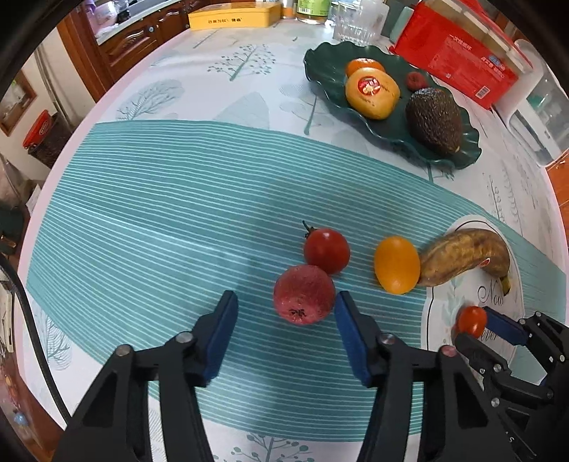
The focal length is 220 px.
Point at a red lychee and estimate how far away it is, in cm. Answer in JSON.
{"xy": [304, 295], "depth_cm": 10.5}
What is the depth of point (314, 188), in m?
0.157
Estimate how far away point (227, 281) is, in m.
0.133
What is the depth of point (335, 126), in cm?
17.9
